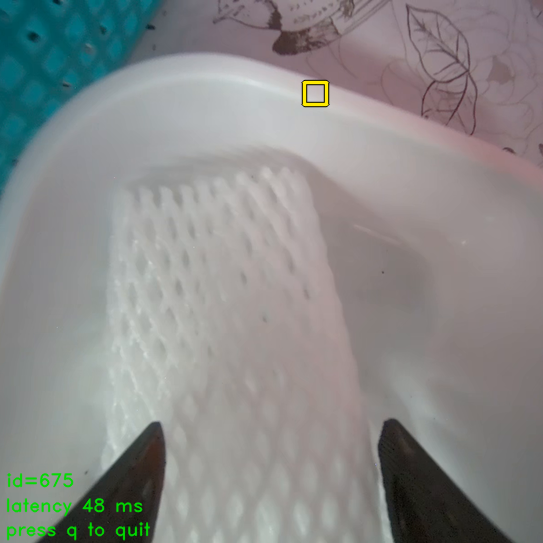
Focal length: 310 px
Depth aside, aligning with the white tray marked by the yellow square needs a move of 1.0 cm to the right and 9.0 cm up.
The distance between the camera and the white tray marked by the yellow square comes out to 7.8 cm.
